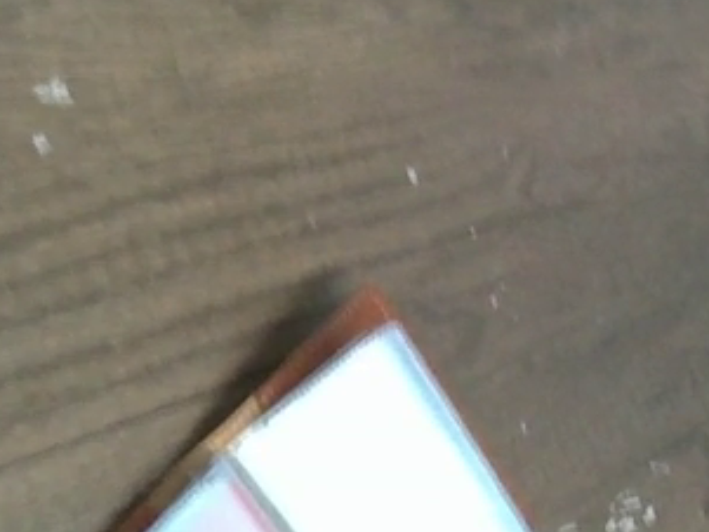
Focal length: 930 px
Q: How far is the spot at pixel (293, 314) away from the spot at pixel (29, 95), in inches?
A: About 4.0 in apart.
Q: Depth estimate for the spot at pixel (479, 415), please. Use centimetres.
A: It's 33.7 cm away.
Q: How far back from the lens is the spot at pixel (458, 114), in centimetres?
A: That's 37.6 cm.
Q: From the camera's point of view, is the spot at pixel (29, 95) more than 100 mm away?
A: Yes
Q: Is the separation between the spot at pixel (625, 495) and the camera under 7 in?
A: No
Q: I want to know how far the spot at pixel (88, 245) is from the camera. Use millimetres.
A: The spot at pixel (88, 245) sits about 246 mm away.
